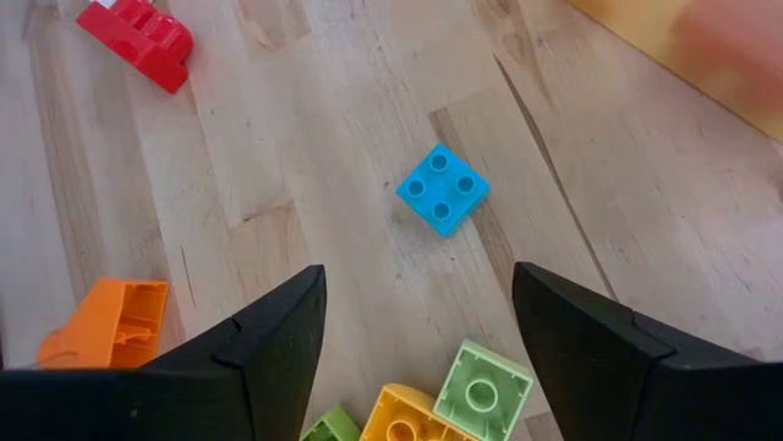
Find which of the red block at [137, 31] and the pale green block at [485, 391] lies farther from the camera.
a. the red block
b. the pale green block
a.
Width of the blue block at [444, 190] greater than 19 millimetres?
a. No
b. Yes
b.
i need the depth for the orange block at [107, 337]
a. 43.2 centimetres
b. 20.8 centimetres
b.
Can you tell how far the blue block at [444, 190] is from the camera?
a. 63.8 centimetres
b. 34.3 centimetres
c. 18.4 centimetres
c.
